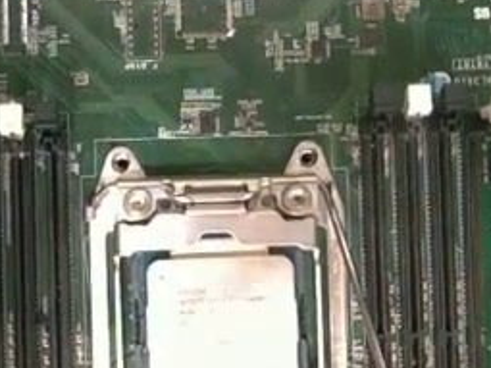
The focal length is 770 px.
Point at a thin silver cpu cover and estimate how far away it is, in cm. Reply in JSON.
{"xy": [106, 332], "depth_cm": 22.5}
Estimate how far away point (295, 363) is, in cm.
22.0
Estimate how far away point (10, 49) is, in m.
0.229
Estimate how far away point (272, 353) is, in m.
0.220
